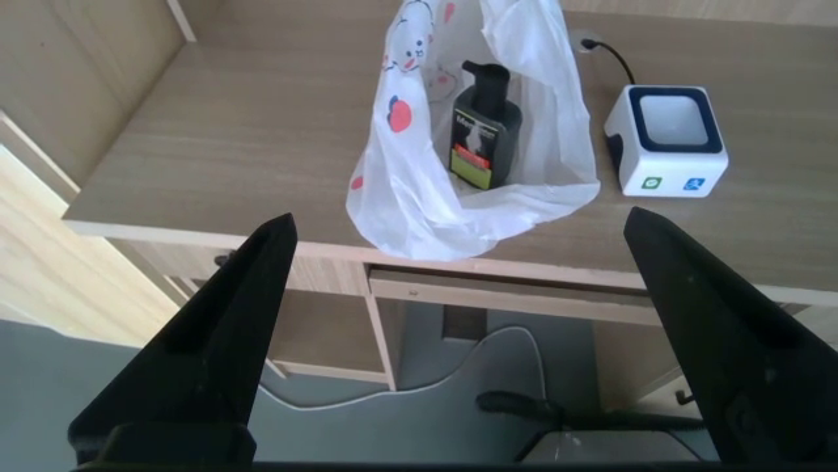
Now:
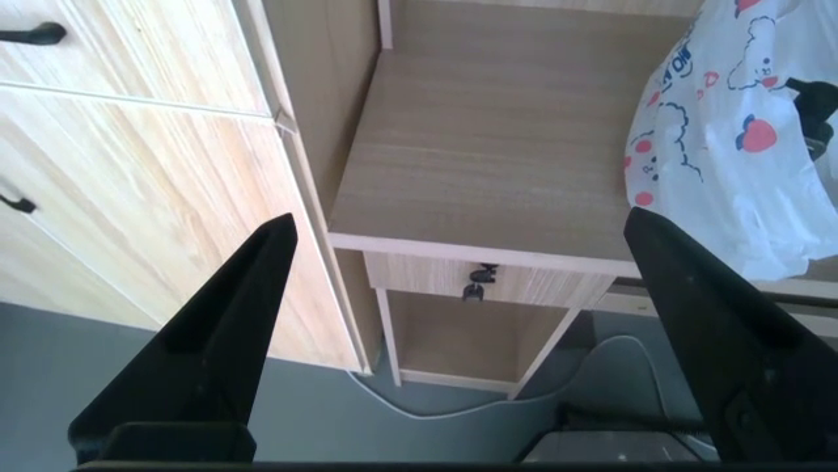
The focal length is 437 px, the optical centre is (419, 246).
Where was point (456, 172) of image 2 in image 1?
[208, 160]
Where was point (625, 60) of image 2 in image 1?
hidden
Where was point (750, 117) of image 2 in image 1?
[394, 98]
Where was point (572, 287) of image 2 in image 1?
[333, 273]
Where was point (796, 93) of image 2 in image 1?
[471, 75]
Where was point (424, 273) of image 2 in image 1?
[190, 260]
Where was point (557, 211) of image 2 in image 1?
[291, 197]
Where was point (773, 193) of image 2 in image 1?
[414, 172]
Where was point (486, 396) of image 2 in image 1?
[369, 387]
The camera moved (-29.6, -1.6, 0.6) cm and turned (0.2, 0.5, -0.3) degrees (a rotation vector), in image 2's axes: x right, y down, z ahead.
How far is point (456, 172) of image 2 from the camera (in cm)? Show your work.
Match in image 1: (208, 160)
Lens distortion: small
Corrected for the turn = (208, 160) rotated by (-0.2, -0.5, 0.3) degrees = (204, 160)
Disparity in x = 204 − 456 = -252 px
Pixels from centre = 204 − 419 = -215 px
Depth = (focal length × move right − pixels from centre × move ahead) / disparity = (437 × (-29.6) − (-215) × 0.6) / (-252) = (-12935.2 − (-129)) / (-252) = -12806.2 / (-252) = 50.8 cm
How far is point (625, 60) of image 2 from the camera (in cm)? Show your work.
Match in image 1: hidden, so can't triangulate
Depth by eye ≈ 63.2 cm
